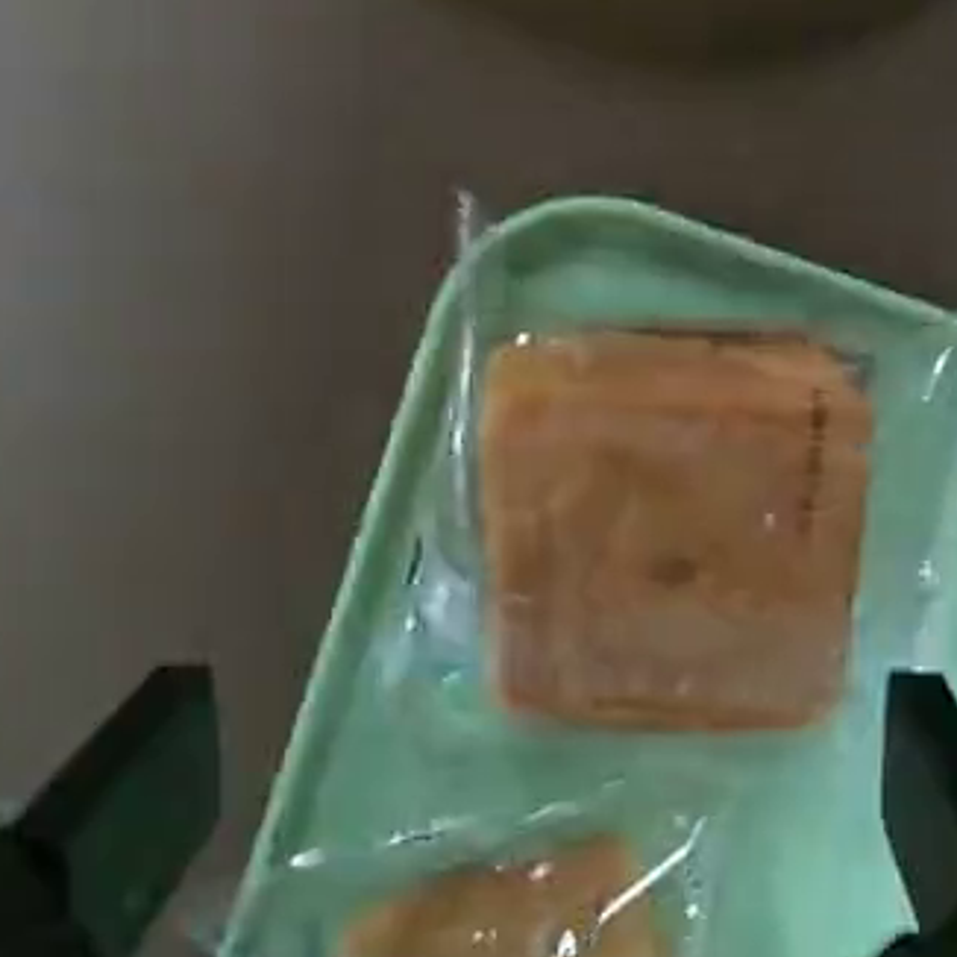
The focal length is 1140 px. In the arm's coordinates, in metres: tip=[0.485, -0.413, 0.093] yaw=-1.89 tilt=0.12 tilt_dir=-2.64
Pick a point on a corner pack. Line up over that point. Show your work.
Corner pack: at (670, 524)
Going straight down, the gripper lands at: (551, 530)
Error right in the image ≈ 0.022 m
Error up in the image ≈ 0.001 m
Image right, in the arm's axes = (cos(yaw), sin(yaw)) = (cos(-1.89), sin(-1.89)) = (-0.314, -0.949)
Image up, in the arm's axes = (-sin(yaw), cos(yaw)) = (0.949, -0.314)
Move = error right × image right + error up × image up = 0.022 × (-0.314, -0.949) + 0.001 × (0.949, -0.314) = (-0.006, -0.021) m
New position = tip + move = (0.485, -0.413) + (-0.006, -0.021) = (0.479, -0.434) m
Distance to move = √((-0.006)² + (-0.021)²) = 0.022 m
Lined up before the move (within 0.02 m)? 0.022 ≥ 0.02, so no
